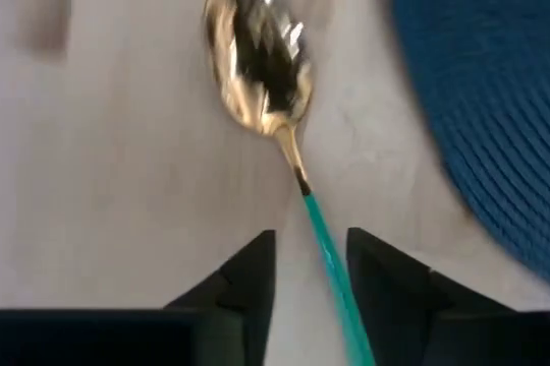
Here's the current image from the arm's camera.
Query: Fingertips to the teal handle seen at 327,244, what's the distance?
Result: Something like 27 mm.
